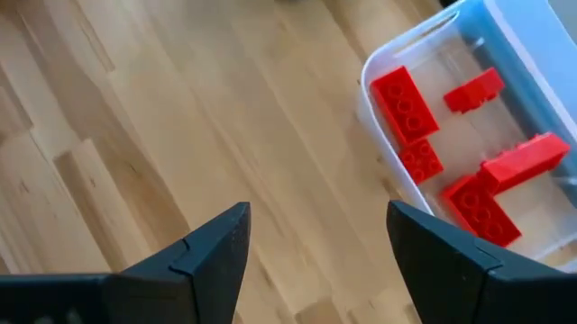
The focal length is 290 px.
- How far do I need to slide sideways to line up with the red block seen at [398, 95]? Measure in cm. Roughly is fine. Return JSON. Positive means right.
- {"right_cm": 8}
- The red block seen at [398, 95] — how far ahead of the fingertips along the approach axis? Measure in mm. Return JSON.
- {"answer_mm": 159}
